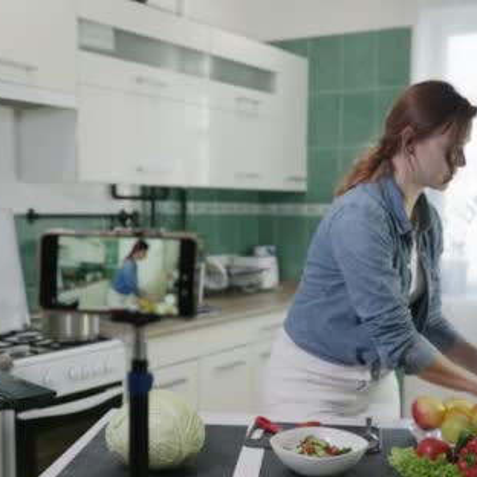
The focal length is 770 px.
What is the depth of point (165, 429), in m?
1.348
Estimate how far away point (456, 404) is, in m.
1.581
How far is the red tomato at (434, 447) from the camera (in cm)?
136.0
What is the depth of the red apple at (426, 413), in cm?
157.5
